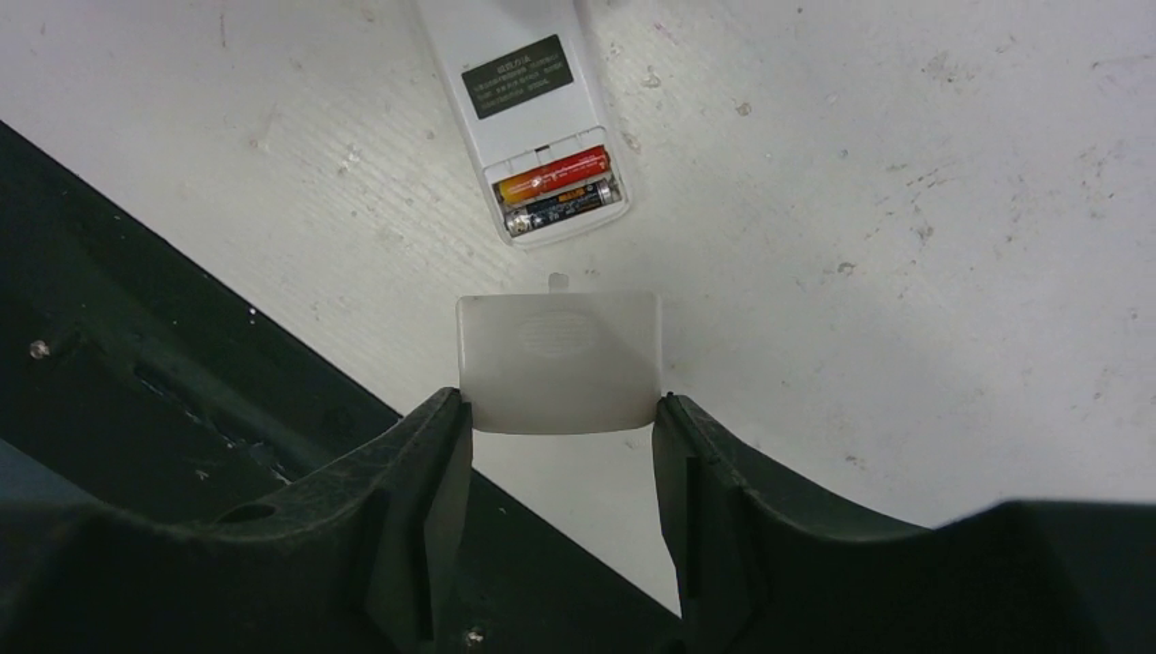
- Give three numbers, x, y, z, in cm: the position of the remote control relative to the camera, with axes x right, y down, z forward.
= -2.1, -8.7, 21.1
